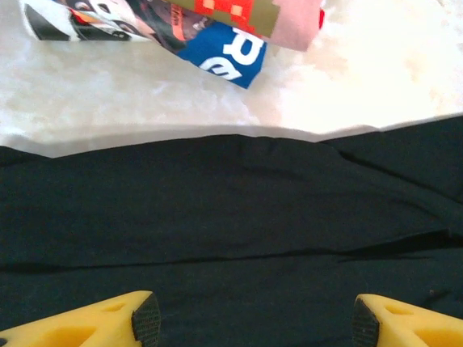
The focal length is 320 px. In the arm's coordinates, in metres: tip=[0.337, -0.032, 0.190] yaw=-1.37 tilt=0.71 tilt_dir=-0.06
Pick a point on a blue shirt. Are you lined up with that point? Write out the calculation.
Blue shirt: pixel (229, 54)
Going straight down, the gripper lands at: (208, 281)
Offset right in the picture ≈ 0.007 m
Offset up in the picture ≈ 0.182 m
Picture right, in the arm's axes = (cos(yaw), sin(yaw)) = (cos(-1.37), sin(-1.37)) = (0.199, -0.980)
Picture up, in the arm's axes = (-sin(yaw), cos(yaw)) = (0.980, 0.199)
Move = offset right × picture right + offset up × picture up = 0.007 × (0.199, -0.980) + 0.182 × (0.980, 0.199) = (0.180, 0.029) m
Goal = tip + move = (0.337, -0.032) + (0.180, 0.029) = (0.517, -0.003) m
Length of the move = √(0.180² + 0.029²) = 0.182 m
Lined up (within 0.02 m)? 0.182 ≥ 0.02, so no
